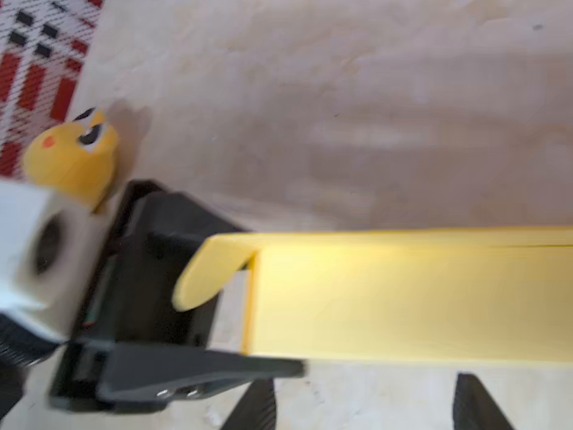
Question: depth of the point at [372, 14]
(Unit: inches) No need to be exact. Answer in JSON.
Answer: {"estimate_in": 14}

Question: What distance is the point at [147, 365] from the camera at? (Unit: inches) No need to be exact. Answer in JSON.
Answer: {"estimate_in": 8}

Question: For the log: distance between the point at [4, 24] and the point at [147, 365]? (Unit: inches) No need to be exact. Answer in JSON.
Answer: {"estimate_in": 26}

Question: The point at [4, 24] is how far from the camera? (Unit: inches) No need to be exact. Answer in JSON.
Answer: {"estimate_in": 25}

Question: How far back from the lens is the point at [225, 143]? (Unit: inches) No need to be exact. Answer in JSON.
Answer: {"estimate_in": 17}

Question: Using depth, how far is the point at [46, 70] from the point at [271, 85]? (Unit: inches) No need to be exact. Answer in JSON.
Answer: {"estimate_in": 18}

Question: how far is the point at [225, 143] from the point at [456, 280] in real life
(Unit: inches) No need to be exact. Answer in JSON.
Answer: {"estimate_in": 13}

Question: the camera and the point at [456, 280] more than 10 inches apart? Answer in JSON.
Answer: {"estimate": false}

